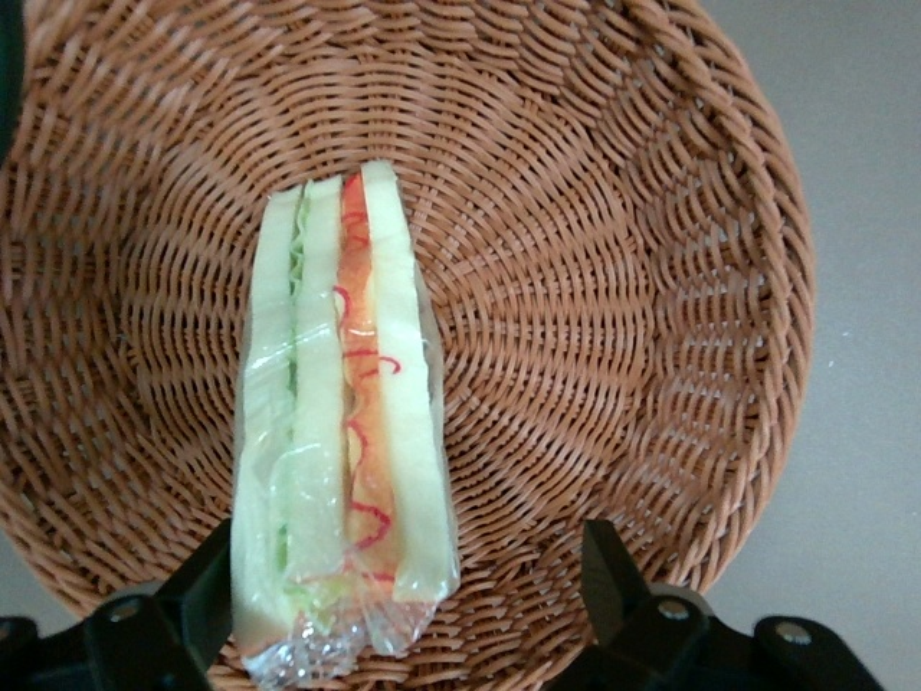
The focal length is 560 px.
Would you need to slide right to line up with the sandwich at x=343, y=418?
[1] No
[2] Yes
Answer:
1
